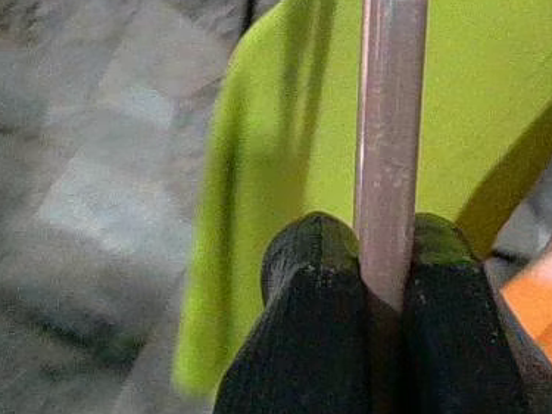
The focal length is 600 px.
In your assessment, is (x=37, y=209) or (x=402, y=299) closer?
(x=402, y=299)

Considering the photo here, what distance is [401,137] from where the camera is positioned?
74mm

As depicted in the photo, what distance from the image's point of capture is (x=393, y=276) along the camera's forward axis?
0.244 ft

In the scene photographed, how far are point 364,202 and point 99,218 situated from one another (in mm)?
935

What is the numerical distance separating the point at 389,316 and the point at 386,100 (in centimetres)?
2.7

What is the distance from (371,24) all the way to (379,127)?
1.3 cm

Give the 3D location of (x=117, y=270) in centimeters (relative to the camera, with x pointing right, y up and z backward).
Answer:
(-23.7, -9.5, -91.4)

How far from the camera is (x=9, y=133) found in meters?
1.063

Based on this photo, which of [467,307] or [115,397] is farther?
[115,397]

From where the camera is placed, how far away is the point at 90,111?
1.105 m

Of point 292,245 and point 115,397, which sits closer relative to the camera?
point 292,245

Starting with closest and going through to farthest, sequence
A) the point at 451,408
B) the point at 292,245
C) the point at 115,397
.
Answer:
the point at 451,408
the point at 292,245
the point at 115,397

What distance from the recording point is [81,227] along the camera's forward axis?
954 millimetres

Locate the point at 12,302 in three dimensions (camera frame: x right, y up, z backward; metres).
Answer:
(-0.377, -0.137, -0.884)

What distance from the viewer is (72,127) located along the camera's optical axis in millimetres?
1079

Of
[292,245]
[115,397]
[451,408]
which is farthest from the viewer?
[115,397]

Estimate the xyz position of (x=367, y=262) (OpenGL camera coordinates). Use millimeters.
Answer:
(12, -7, -75)

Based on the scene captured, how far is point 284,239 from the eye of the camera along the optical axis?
3.51 inches

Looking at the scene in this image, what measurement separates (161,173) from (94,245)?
0.167 meters

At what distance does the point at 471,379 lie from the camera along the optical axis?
0.195 feet

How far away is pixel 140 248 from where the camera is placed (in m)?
0.936

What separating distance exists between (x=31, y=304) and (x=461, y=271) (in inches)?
35.44
